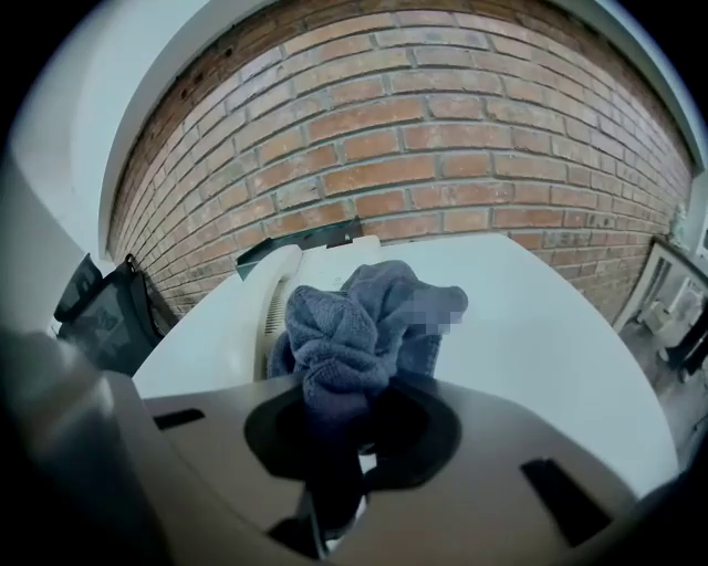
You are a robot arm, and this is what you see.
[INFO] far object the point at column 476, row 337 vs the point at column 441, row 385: the point at column 476, row 337
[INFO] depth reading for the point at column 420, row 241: 14.0 in
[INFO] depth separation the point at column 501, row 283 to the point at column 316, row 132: 2.6 in
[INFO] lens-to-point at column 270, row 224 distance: 15.3 in
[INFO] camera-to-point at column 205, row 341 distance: 9.1 in
